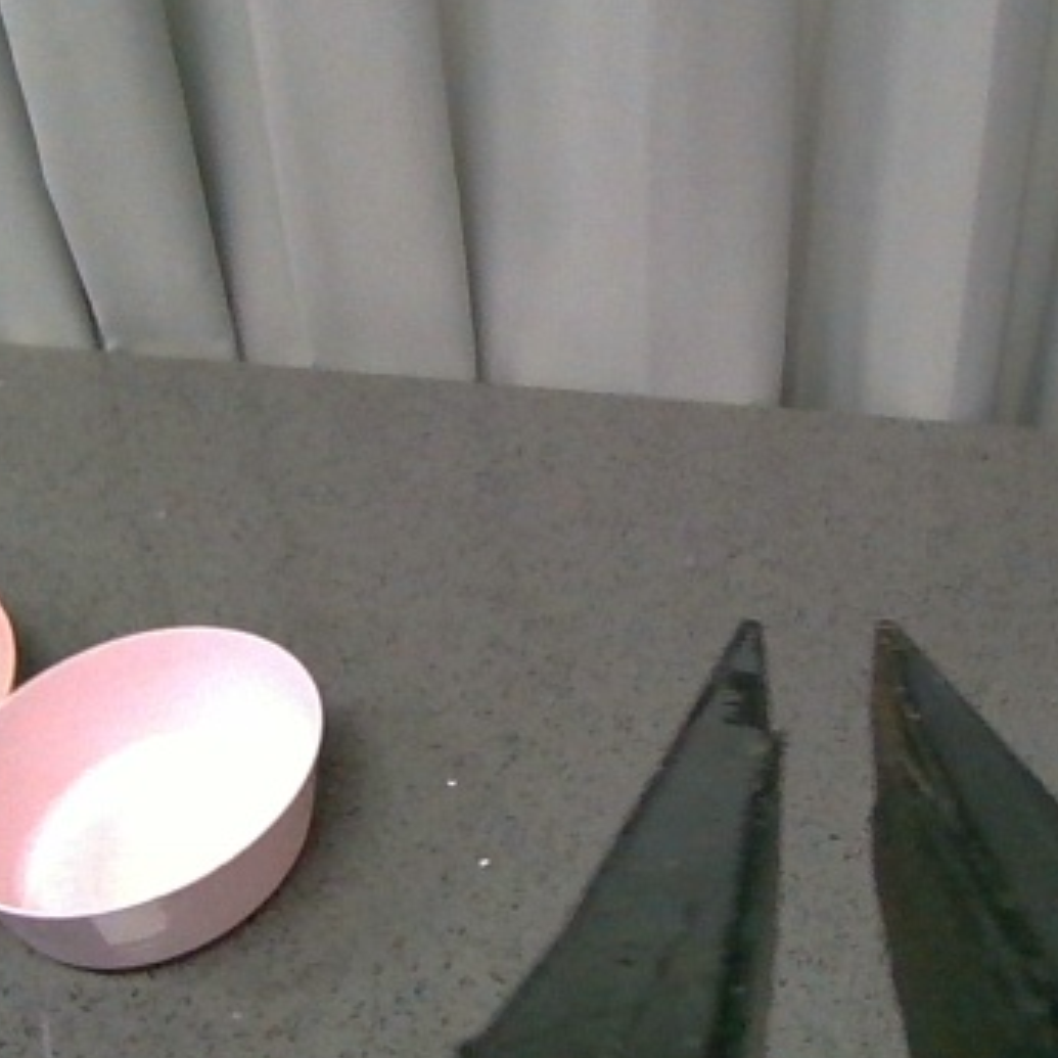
the bowl camera range: 43.2cm
the bowl measured width: 12.1cm
